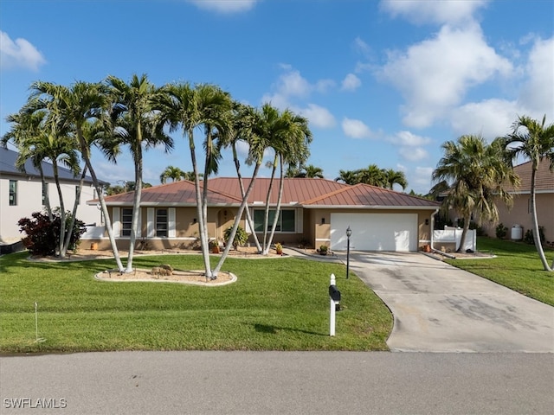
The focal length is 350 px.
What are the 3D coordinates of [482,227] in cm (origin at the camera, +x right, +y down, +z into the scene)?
(1505, 149, 2594)

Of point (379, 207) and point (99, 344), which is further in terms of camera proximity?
point (379, 207)

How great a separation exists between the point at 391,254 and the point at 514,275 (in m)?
5.44

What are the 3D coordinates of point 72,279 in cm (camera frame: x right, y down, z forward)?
(-622, 220, 1077)

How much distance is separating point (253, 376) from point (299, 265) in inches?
344

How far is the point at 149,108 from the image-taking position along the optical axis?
10070 mm

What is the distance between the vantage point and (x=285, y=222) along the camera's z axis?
64.8 ft

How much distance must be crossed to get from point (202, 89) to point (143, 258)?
817 centimetres

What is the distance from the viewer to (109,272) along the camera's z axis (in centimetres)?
1150

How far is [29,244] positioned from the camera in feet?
48.7

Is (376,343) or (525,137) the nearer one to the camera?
(376,343)

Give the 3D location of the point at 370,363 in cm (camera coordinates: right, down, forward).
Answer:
(138, 232, 525)

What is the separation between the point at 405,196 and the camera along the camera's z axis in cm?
1834

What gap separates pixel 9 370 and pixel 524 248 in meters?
22.2

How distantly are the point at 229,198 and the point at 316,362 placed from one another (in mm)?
13396

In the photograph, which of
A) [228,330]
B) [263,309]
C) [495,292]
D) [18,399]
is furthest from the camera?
[495,292]

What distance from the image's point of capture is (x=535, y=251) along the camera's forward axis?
18.2m

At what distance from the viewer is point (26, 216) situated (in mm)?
25203

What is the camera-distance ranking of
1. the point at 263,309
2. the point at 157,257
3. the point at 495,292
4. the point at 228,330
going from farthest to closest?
the point at 157,257, the point at 495,292, the point at 263,309, the point at 228,330

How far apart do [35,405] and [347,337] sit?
457 centimetres

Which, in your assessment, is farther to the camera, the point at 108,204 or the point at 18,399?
the point at 108,204

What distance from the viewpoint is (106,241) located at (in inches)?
695

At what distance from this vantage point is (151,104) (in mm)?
10102
